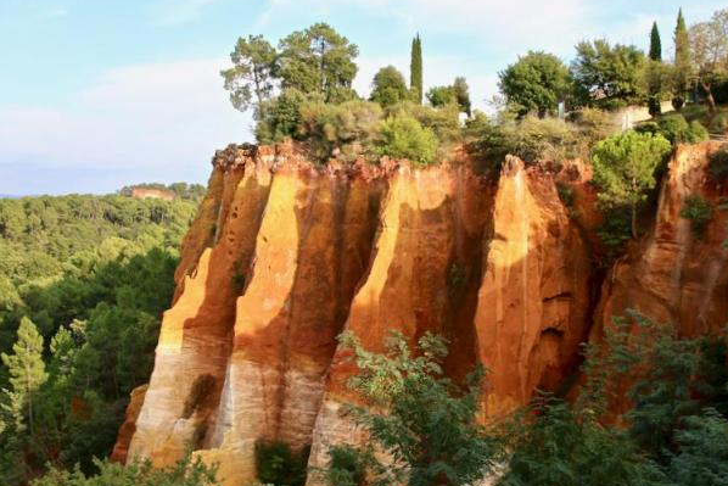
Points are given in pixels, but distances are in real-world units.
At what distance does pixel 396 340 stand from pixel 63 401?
27.1 metres

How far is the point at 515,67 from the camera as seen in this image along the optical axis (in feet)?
103

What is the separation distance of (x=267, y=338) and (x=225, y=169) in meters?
10.1

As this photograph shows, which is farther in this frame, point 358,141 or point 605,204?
point 358,141

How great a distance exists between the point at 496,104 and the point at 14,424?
26.5m

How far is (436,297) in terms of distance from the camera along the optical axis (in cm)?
2014

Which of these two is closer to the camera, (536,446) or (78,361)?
(536,446)

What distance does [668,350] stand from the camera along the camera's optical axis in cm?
1398

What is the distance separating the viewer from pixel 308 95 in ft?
116

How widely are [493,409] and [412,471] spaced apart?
7.06m

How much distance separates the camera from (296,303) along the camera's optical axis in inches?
864

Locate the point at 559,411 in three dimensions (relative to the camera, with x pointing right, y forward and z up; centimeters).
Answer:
(300, 1187, -258)

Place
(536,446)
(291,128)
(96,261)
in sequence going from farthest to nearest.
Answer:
(96,261), (291,128), (536,446)

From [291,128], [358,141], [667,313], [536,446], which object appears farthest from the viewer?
[291,128]

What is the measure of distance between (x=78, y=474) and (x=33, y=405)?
70.0 ft

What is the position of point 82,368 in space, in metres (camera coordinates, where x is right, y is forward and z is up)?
(-13.16, 35.68, -5.85)

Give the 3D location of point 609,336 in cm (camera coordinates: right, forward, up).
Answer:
(473, 1496, -181)

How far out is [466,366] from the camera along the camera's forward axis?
1858 cm

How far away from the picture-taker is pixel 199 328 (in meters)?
24.5

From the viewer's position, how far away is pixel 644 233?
18.2 m

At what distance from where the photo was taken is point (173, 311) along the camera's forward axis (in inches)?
963

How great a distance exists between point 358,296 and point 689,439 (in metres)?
9.36

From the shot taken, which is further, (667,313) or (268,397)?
(268,397)
